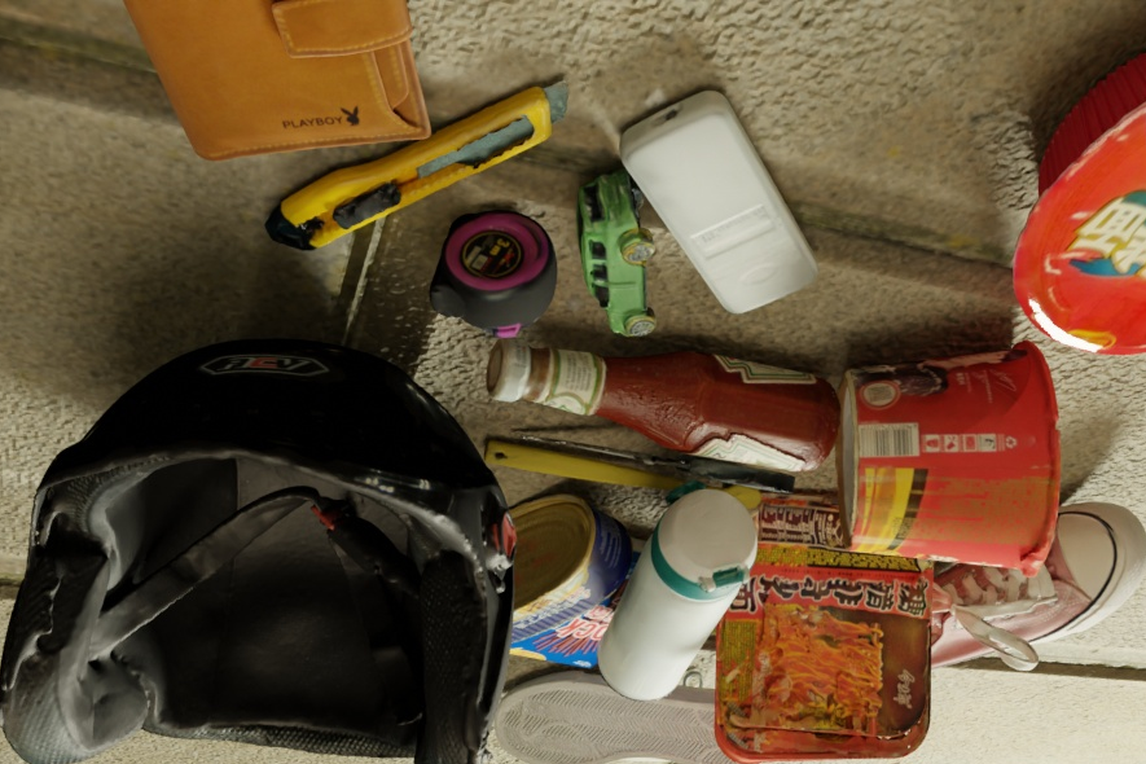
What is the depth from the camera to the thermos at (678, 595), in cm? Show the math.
Opposite edges: (732, 495), (623, 695)
Real size across the view ≈ 15.0 cm
Size in pixels = √((732 - 623)² + (695 - 495)²) = 228 px
Focal length ≈ 1190 px
Depth = focal length · real size / size in pixels = 1190 · 15.0 / 228 = 78.3 cm
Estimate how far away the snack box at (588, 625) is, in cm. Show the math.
Opposite edges: (512, 645), (631, 570)
Real size across the view ≈ 10.6 cm
Size in pixels = √((631 - 512)² + (645 - 570)²) = 141 px
Depth = focal length · real size / size in pixels = 1190 · 10.6 / 141 = 89.5 cm
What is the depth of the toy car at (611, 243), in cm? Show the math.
Opposite edges: (604, 173), (631, 337)
Real size across the view ≈ 8.2 cm
Size in pixels = √((631 - 604)² + (337 - 173)²) = 166 px
Depth = focal length · real size / size in pixels = 1190 · 8.2 / 166 = 58.8 cm
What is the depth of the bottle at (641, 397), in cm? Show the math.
Opposite edges: (487, 363), (837, 435)
Real size across the view ≈ 20.2 cm
Size in pixels = √((837 - 487)² + (435 - 363)²) = 357 px
Depth = focal length · real size / size in pixels = 1190 · 20.2 / 357 = 67.3 cm
